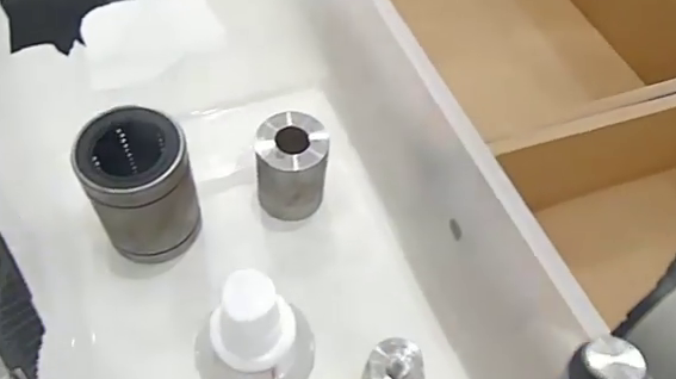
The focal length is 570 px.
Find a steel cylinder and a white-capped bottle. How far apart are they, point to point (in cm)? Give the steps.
Steel cylinder: at (291, 166), depth ≈ 28.2 cm
White-capped bottle: at (252, 368), depth ≈ 18.5 cm
Difference in the image plane ≈ 7.1 cm
Depth difference = 28.2 - 18.5 = 9.7 cm
Distance = √(difference in the image plane² + depth difference²) = √(7.1² + 9.7²) = 12.0 cm
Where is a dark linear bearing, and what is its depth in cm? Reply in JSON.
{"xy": [137, 181], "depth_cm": 25.0}
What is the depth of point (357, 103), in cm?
33.8
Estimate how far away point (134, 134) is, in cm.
27.5
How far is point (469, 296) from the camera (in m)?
0.263
